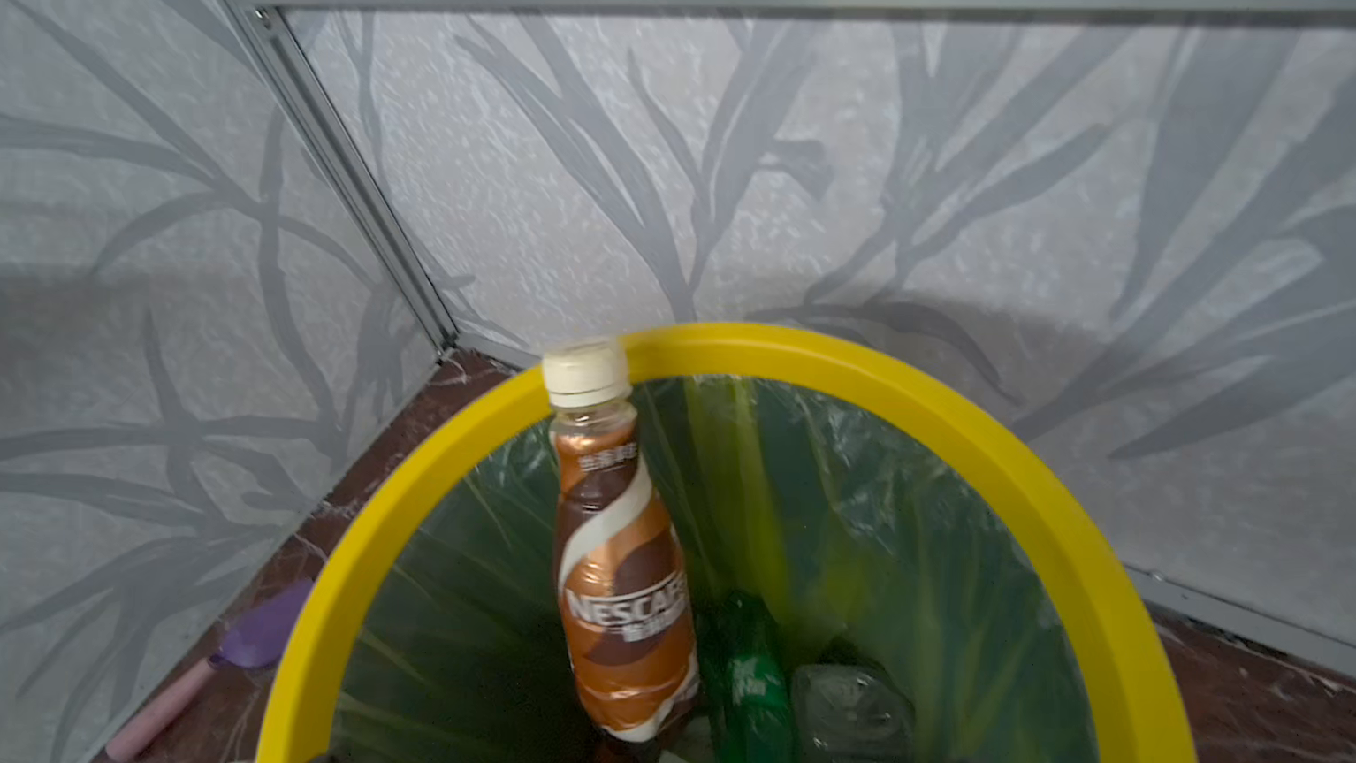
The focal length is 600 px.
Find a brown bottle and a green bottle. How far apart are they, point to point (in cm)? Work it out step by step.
Brown bottle: at (620, 579), depth ≈ 22.0 cm
Green bottle: at (743, 682), depth ≈ 33.0 cm
Difference in the image plane ≈ 10.1 cm
Depth difference = 33.0 - 22.0 = 11.0 cm
Straight-line distance = √(difference in the image plane² + depth difference²) = √(10.1² + 11.0²) = 14.9 cm
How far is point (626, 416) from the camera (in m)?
0.222
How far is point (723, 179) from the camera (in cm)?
42.1
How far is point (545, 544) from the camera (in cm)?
30.5
